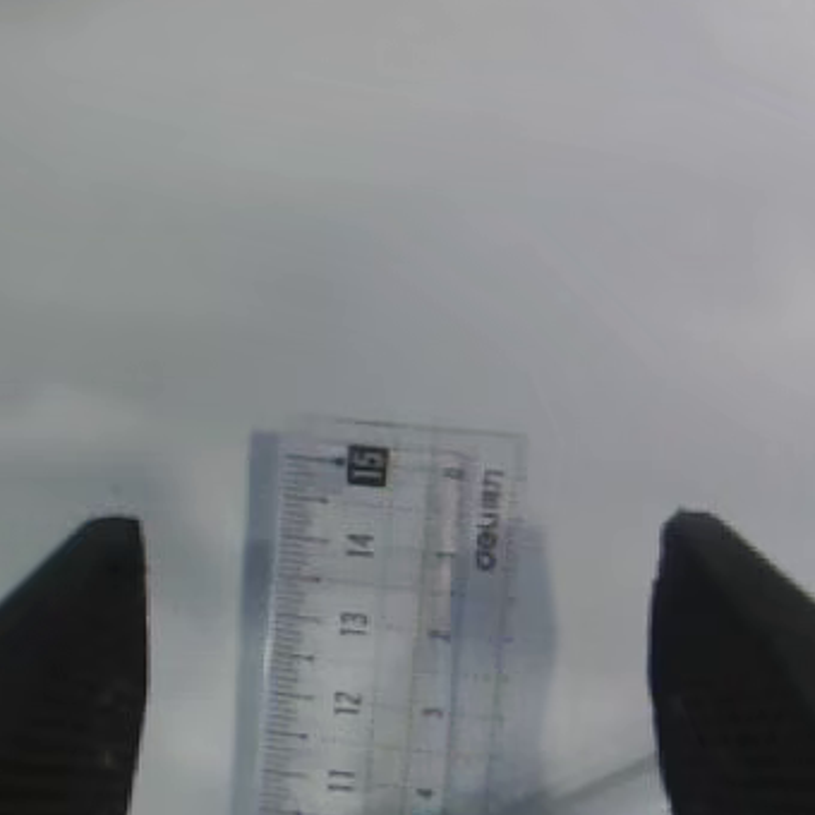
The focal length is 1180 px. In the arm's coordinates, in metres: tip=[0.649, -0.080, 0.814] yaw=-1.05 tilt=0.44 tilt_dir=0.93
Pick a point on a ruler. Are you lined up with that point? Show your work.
Ruler: pixel (387, 521)
Spot straight below the gripper: (448, 532)
Error right in the picture ≈ -0.008 m
Error up in the picture ≈ 0.001 m
Picture right, in the arm's axes = (cos(yaw), sin(yaw)) = (cos(-1.05), sin(-1.05)) = (0.498, -0.867)
Picture up, in the arm's axes = (-sin(yaw), cos(yaw)) = (0.867, 0.498)
Move = error right × picture right + error up × picture up = -0.008 × (0.498, -0.867) + 0.001 × (0.867, 0.498) = (-0.003, 0.007) m
New position = tip + move = (0.649, -0.080) + (-0.003, 0.007) = (0.646, -0.073) m
Distance to move = √((-0.003)² + 0.007²) = 0.008 m
Lined up (within 0.02 m)? 0.008 < 0.02, so yes
